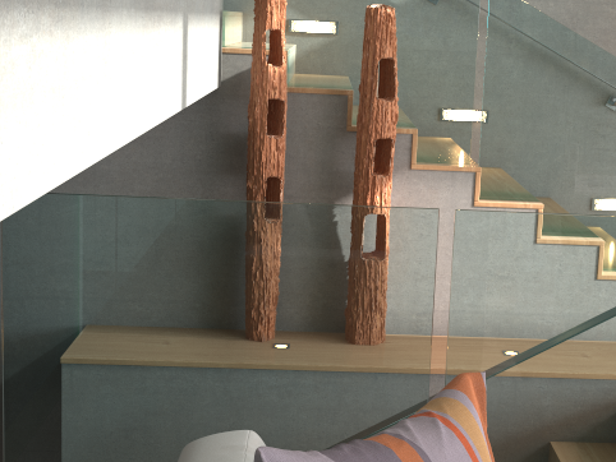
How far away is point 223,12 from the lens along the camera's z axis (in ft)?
17.9

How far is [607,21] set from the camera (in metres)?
6.74

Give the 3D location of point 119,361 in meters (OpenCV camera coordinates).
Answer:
(-0.58, 0.41, 3.58)

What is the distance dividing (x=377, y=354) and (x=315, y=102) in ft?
7.04

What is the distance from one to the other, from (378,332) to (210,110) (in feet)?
7.31

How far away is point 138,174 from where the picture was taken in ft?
18.1

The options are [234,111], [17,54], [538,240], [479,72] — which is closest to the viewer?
[17,54]

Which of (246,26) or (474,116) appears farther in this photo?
(474,116)

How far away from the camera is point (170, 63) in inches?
144

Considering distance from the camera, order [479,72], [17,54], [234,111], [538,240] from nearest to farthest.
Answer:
[17,54]
[538,240]
[234,111]
[479,72]

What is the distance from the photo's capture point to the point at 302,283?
3.53m

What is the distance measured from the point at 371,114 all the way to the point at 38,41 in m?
3.36

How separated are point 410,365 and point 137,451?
906mm

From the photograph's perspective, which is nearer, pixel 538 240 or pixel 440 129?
pixel 538 240

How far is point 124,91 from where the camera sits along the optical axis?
9.38 ft

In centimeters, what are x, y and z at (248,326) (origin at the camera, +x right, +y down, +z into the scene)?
(-18, 30, 356)

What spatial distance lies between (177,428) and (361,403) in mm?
586

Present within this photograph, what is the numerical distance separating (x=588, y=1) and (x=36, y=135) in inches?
210

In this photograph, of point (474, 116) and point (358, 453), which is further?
point (474, 116)

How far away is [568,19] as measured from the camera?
674cm

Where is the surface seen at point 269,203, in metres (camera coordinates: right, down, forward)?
(-0.12, -0.08, 3.48)

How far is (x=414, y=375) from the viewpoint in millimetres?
3577

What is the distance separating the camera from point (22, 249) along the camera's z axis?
352 centimetres
